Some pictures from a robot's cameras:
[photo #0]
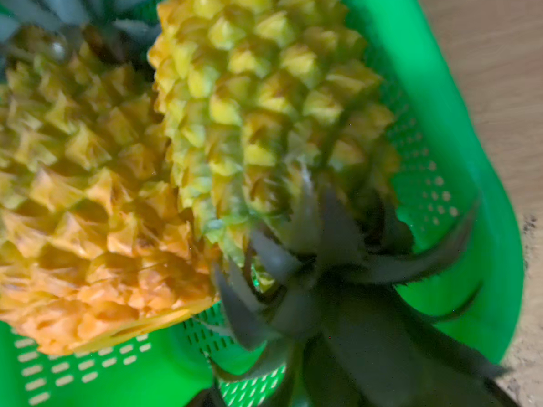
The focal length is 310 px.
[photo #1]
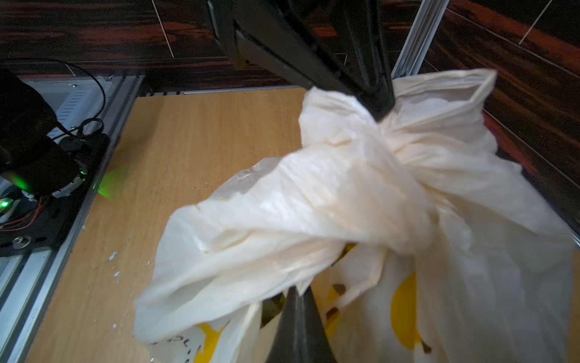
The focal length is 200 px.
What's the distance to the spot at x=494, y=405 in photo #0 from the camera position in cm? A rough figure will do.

6

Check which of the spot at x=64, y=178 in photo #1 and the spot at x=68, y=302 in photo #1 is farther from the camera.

spot at x=64, y=178 in photo #1

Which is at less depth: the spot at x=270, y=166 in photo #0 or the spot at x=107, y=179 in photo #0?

spot at x=270, y=166 in photo #0

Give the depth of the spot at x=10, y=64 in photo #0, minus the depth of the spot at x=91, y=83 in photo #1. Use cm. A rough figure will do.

-28

